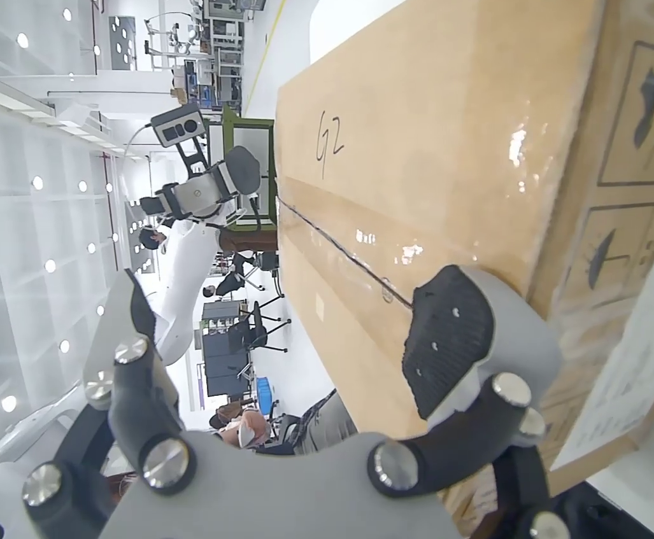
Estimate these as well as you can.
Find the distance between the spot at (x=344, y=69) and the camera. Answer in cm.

Roughly 17.0 cm.

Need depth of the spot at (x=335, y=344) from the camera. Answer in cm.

Roughly 24.5 cm.

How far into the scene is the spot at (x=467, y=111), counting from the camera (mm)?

Roughly 99 mm.

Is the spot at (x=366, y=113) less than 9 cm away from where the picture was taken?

No.

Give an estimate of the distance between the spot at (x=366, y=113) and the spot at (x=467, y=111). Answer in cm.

Roughly 6.8 cm.

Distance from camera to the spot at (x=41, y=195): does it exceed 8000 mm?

No.

